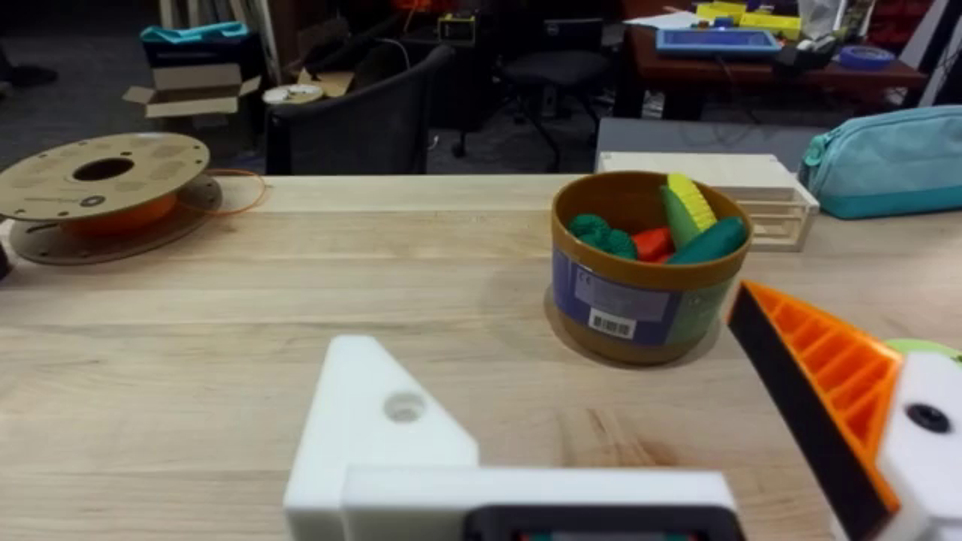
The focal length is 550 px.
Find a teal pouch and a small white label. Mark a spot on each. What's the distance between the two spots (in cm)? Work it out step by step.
Teal pouch: pixel (883, 164), depth ≈ 55.8 cm
Small white label: pixel (617, 325), depth ≈ 37.7 cm
Offset in the image plane ≈ 35.0 cm
Depth offset = 55.8 - 37.7 = 18.1 cm
Distance = √(offset in the image plane² + depth offset²) = √(35.0² + 18.1²) = 39.4 cm
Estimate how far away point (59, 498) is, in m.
0.323
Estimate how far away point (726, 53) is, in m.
1.392
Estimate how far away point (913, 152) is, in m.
0.559
